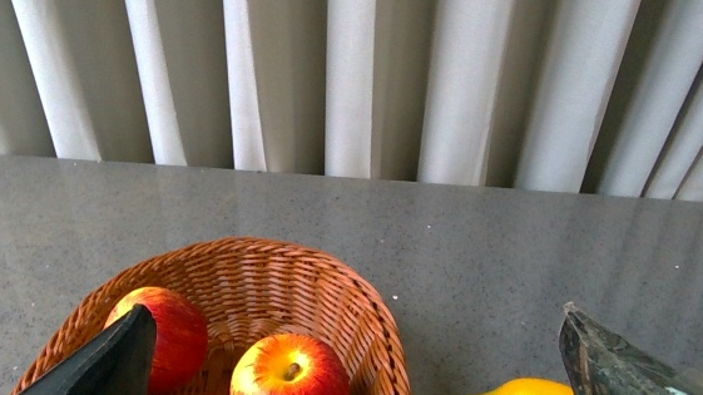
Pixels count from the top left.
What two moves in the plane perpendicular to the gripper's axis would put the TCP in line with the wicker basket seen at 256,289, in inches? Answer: The alignment correction needed for the wicker basket seen at 256,289 in the tool frame is 2in left and 8in down.
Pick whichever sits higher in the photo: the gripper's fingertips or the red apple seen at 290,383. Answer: In the photo, the gripper's fingertips appear higher than the red apple seen at 290,383.
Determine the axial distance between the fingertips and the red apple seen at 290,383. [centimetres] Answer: The red apple seen at 290,383: 13cm.
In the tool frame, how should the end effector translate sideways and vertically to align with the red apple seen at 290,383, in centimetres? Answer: The sideways and vertical offset from the gripper's axis to the red apple seen at 290,383 is 2cm left and 16cm down.
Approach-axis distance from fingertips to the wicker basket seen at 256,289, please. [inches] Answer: Looks like 11in.
